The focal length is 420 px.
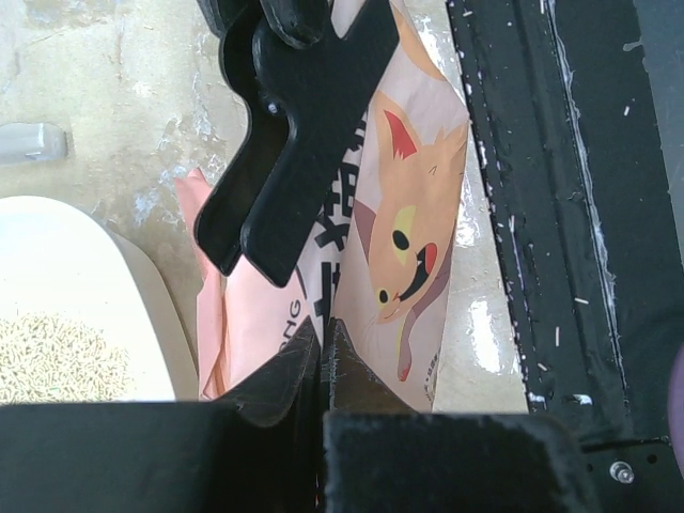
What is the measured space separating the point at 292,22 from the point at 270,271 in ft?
0.180

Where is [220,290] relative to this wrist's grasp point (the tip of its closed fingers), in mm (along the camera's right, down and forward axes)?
(-50, -11, 42)

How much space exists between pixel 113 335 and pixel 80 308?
3.2cm

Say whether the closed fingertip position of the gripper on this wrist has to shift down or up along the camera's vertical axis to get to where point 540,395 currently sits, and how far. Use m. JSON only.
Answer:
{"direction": "down", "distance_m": 0.067}

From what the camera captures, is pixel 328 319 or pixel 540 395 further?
pixel 540 395

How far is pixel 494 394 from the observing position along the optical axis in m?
0.284

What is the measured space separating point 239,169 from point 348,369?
2.20 inches

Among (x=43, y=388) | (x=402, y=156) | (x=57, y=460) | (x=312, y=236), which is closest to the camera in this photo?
(x=57, y=460)

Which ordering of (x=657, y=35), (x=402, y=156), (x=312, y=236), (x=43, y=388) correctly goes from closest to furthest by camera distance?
(x=312, y=236) < (x=402, y=156) < (x=657, y=35) < (x=43, y=388)

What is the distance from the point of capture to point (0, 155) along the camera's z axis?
0.295 metres

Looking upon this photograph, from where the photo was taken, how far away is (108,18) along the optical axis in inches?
11.77

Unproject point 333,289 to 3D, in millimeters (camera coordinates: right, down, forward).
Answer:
(-4, 9, 122)

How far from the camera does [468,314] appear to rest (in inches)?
11.18

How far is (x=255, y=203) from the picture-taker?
96 mm

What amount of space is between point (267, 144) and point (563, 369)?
0.844ft

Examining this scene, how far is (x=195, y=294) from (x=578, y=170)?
275 mm

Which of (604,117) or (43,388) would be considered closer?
(604,117)

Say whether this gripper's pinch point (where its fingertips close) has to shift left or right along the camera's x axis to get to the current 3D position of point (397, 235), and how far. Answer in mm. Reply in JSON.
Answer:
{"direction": "right", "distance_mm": 28}

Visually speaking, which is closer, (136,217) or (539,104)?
(539,104)

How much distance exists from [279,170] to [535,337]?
240 millimetres

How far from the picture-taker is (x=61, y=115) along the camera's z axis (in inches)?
11.99

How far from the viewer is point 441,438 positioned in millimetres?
32

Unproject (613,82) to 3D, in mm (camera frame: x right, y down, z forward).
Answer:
(170, -113, 263)

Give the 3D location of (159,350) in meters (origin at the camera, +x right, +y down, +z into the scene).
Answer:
(-0.101, 0.048, 0.221)

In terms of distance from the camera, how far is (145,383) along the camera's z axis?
0.301 metres

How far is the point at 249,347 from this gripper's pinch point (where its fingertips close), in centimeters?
4.6

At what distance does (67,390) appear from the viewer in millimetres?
303
